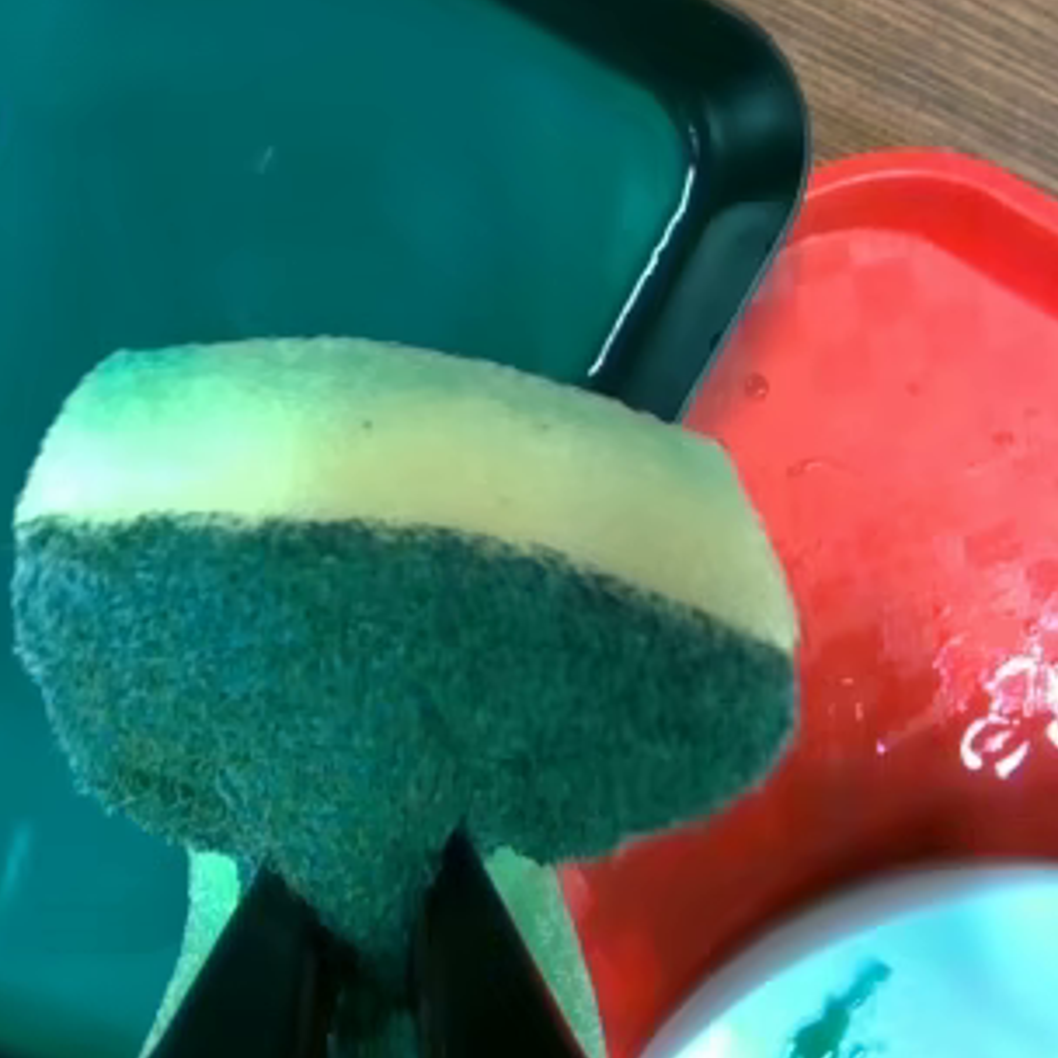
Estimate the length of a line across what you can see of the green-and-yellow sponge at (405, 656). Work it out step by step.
Real size ≈ 4.3 cm
Endpoints: (405, 346), (405, 937)
Apparent size = 937 − 346 = 591 px
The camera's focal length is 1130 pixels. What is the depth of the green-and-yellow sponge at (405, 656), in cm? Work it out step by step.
Depth = focal length × real size ÷ apparent size = 1130 × 4.3 ÷ 591 = 8.2 cm
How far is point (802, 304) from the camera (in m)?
0.231
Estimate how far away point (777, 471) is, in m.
0.240
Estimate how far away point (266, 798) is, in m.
0.080
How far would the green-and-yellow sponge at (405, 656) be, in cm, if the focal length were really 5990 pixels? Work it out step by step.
Depth = focal length × real size ÷ apparent size = 5990 × 4.3 ÷ 591 = 43.6 cm
